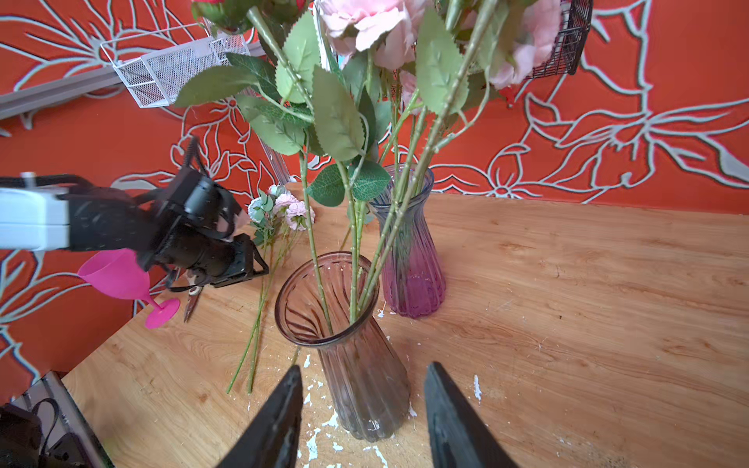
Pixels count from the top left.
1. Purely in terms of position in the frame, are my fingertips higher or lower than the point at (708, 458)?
Higher.
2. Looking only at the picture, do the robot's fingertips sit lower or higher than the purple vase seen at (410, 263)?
Lower.
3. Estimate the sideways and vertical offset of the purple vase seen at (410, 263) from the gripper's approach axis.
Right by 6.1cm, then down by 12.6cm.
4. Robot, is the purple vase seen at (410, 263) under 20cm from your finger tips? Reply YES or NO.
NO.
